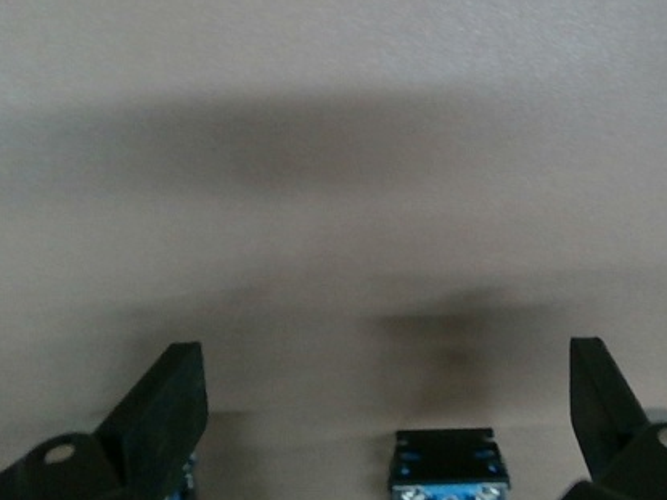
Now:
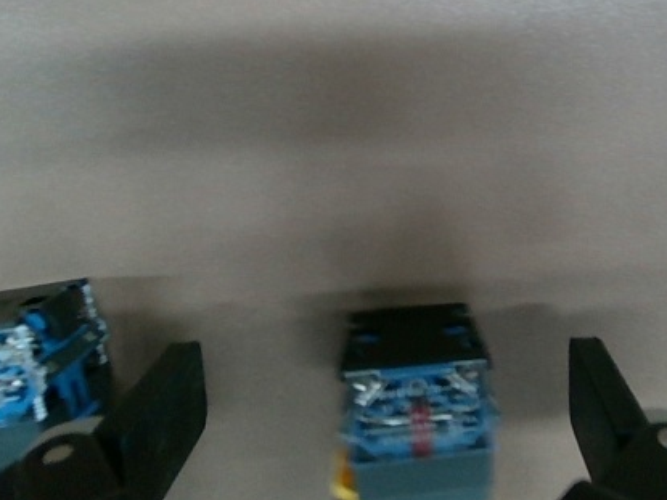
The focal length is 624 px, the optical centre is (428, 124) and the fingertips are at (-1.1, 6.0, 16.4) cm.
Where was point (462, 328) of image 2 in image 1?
[489, 452]
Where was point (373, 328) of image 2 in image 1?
[416, 447]
